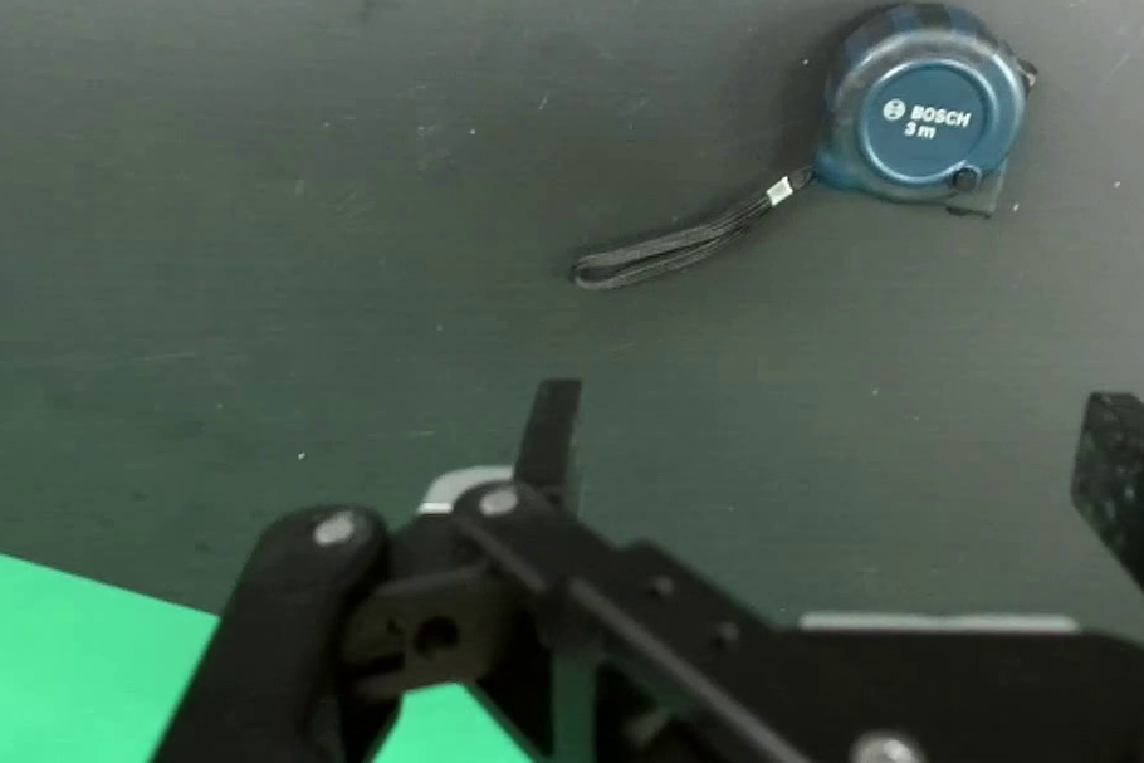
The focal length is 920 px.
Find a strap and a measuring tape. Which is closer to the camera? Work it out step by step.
Strap: pixel (615, 268), depth ≈ 35.5 cm
Measuring tape: pixel (928, 86), depth ≈ 27.9 cm
Comparison: 27.9 < 35.5
Closer: measuring tape
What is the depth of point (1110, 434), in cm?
14.9
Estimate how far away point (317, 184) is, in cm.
35.1
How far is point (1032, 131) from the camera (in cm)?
31.8
